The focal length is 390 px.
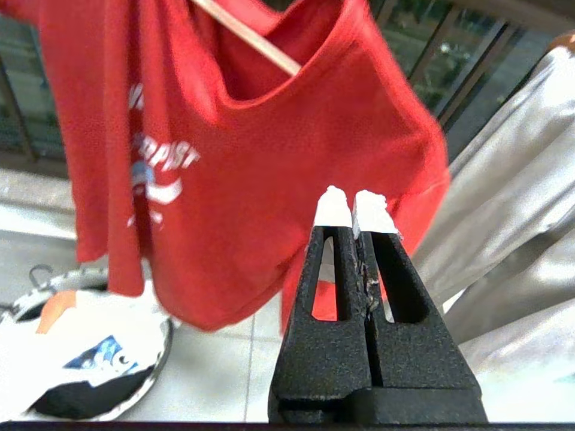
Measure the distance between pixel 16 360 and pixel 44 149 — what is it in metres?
0.574

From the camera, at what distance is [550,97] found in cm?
42.1

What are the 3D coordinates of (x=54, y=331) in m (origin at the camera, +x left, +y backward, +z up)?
(0.498, -0.863, -0.250)

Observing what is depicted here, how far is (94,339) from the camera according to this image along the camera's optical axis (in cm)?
89.7

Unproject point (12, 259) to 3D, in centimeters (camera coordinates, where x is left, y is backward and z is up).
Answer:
(82.0, -121.4, -13.2)

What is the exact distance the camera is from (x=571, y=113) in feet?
1.296

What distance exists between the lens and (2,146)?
1115 mm

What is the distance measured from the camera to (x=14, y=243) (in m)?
1.236

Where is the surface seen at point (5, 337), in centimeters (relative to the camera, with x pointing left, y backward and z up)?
(59.3, -85.5, -25.9)

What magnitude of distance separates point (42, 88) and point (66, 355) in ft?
2.026

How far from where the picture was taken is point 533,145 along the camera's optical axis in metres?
0.436

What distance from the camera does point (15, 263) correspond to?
1.210 meters

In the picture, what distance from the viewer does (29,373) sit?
815mm

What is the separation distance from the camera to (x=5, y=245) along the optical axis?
4.027ft
